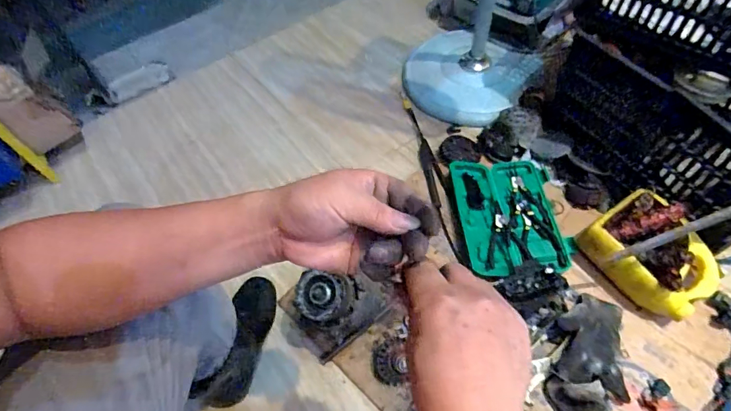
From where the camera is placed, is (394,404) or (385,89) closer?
(394,404)

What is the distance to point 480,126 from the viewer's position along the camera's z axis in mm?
1137

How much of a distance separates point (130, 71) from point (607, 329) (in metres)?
1.485

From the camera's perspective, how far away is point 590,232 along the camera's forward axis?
828 millimetres

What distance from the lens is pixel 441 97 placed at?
1.196 meters

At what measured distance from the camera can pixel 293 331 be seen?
2.766 ft

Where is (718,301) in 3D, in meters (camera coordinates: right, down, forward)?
(0.680, 0.185, 0.814)

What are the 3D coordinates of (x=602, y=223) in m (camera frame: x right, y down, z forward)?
(0.465, 0.036, 0.828)

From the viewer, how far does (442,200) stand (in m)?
1.016

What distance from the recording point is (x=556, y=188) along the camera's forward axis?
1.001 meters

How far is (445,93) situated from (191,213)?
98.9cm

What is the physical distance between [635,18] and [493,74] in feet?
1.297

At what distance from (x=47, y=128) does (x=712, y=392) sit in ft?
4.978

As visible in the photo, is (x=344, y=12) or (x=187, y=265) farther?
(x=344, y=12)

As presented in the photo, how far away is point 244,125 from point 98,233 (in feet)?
2.960

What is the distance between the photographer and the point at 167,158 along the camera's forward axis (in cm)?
120.1

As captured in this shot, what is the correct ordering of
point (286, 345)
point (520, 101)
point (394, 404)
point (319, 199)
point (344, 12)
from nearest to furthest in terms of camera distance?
point (319, 199)
point (394, 404)
point (286, 345)
point (520, 101)
point (344, 12)

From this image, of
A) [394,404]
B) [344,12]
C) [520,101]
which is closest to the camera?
[394,404]

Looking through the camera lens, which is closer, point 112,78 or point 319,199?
point 319,199

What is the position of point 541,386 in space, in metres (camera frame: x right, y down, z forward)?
(0.313, 0.322, 0.750)

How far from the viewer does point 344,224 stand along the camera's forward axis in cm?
30.9

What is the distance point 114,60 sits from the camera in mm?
1335

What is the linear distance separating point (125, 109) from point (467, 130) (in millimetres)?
1019
